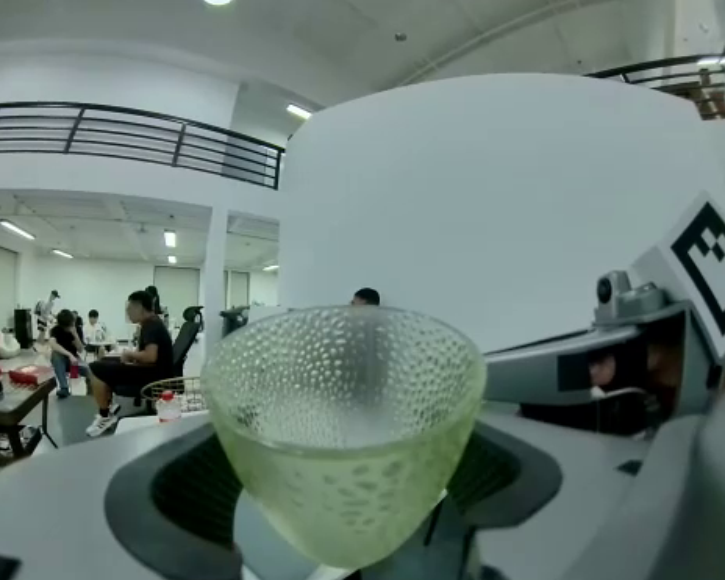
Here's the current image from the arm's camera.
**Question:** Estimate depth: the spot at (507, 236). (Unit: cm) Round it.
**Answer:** Roughly 116 centimetres.

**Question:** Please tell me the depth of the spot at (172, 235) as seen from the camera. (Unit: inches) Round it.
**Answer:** 126 inches or so.

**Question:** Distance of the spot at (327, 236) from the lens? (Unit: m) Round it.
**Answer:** The camera is 2.32 metres from the spot at (327, 236).

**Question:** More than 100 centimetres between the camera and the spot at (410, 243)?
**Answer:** Yes

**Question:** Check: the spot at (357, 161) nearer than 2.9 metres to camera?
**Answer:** Yes

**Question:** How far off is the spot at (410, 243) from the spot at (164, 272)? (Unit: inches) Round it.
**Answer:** About 251 inches apart.

